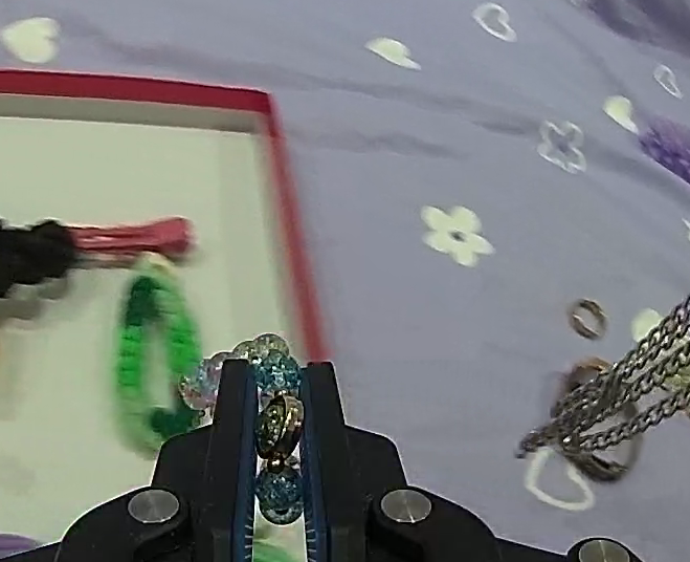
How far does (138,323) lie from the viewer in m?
0.25

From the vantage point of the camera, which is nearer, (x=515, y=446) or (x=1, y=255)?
(x=1, y=255)

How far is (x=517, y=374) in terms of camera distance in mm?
317

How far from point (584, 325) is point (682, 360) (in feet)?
0.63

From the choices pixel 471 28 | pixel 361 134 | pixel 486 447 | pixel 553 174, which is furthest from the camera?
pixel 471 28

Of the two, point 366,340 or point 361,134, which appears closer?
point 366,340

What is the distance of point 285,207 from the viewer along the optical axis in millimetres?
299

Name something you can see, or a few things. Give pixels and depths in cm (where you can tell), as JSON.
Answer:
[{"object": "red-rimmed box", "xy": [273, 157], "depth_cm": 32.4}, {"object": "green bracelet", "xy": [148, 367]}]

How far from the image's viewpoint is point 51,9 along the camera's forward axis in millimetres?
352

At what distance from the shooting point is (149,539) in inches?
2.92

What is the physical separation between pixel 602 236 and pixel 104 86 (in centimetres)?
32.5

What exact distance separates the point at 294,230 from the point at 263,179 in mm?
58

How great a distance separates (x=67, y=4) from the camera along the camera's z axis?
14.06 inches

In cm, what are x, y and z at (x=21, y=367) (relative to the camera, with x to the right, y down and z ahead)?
(-12.8, 3.7, 23.4)

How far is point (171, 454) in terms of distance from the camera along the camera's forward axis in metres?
0.10

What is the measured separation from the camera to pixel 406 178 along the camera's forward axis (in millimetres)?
374

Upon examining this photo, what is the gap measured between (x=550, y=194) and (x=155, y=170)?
253 mm

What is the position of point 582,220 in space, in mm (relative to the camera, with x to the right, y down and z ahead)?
(160, -37, 411)
